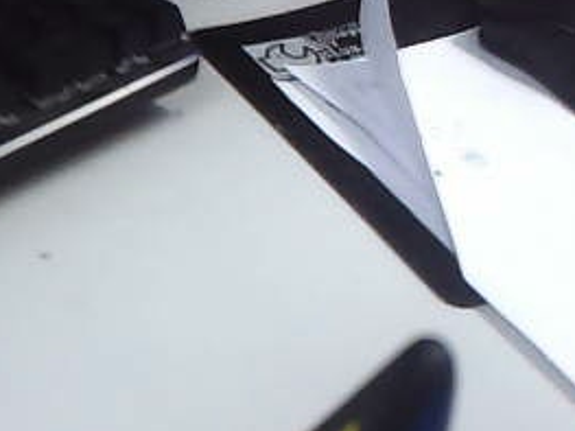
Is the distance from the camera to the surface at <16, 158> smaller than the distance from the camera to the surface at <278, 425>?
Answer: no
Give me the depth of the surface at <110, 79>. No need to be exact.
Answer: about 35 centimetres
Tell me the distance between the camera and the surface at <127, 31>. No need to be exact.
Answer: about 36 centimetres
